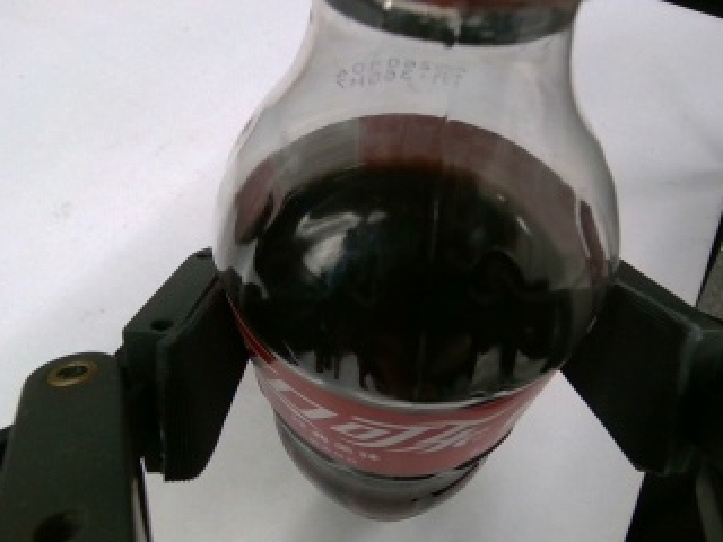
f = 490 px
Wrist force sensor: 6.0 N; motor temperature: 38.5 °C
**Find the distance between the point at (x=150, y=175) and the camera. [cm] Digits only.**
25.8

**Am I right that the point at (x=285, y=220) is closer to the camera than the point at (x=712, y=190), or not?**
yes

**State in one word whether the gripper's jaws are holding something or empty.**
Holding

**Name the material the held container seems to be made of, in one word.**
Plastic

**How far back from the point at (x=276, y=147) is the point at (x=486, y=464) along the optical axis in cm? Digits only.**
11.2

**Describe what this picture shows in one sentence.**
A black two-jawed gripper holds a clear bottle of dark cola with a red label above a plain white surface.

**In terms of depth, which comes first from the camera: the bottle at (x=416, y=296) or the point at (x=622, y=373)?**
bottle at (x=416, y=296)

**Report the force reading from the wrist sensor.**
6.0 N

